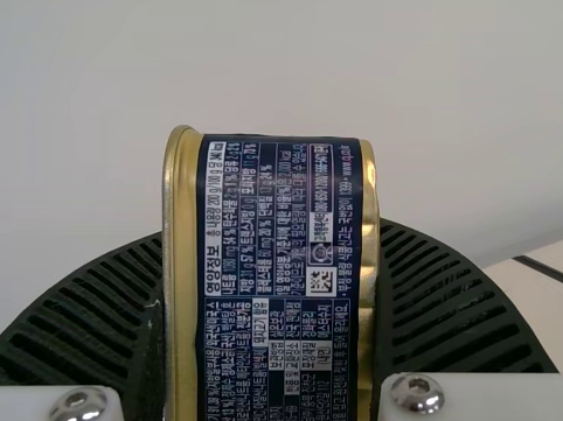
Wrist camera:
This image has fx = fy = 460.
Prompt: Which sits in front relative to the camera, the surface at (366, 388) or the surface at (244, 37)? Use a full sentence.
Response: Of the surface at (366, 388) and the surface at (244, 37), the camera is closer to the surface at (366, 388).

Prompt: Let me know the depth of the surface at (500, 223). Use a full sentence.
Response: Looking through the camera, the surface at (500, 223) is about 51.4 cm away.

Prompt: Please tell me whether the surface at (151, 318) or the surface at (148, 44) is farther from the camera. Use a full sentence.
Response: Out of the surface at (151, 318) and the surface at (148, 44), the one further from the camera is the surface at (148, 44).

